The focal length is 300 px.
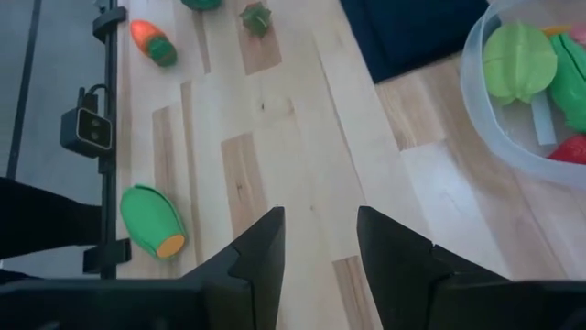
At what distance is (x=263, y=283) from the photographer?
0.067m

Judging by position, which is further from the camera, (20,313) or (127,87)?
(127,87)

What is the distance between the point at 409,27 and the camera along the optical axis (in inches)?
12.00

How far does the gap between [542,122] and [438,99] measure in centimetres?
8.5

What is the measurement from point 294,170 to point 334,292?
4.73 inches

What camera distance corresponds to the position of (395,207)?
0.873 ft

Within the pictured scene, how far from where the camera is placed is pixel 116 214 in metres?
0.342

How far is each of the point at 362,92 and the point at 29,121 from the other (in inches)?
84.12

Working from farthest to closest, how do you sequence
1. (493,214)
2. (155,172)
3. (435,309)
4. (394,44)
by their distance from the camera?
(155,172)
(394,44)
(493,214)
(435,309)

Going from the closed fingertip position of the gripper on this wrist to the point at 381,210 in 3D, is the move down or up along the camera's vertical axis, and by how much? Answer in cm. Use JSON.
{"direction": "down", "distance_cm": 2.1}

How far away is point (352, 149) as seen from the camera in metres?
0.293

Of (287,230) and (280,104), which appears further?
(280,104)

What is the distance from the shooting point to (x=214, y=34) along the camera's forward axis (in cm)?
39.1

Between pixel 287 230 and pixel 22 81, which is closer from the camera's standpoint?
pixel 287 230

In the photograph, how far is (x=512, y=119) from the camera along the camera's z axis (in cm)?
25.9

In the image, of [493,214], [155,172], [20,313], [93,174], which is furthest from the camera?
[93,174]

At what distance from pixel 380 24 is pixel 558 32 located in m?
0.152

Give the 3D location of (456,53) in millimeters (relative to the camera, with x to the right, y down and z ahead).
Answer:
(162, -113, 295)

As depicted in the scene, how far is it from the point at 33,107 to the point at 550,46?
2.319m

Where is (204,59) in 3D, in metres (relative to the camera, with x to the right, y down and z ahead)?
(-0.115, -0.138, 0.381)

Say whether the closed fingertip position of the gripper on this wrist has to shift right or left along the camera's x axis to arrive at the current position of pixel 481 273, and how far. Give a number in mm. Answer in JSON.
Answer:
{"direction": "right", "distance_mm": 27}

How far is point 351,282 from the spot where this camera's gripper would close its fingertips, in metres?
0.173

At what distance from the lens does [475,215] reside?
24.7 centimetres

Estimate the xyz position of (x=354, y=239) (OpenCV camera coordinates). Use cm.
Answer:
(5.4, 6.5, 26.7)

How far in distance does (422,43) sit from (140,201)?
32.3 cm

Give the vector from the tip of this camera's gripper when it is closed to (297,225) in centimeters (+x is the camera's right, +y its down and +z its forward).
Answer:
(-0.8, 3.7, 17.5)

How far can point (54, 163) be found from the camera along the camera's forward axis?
1545 millimetres
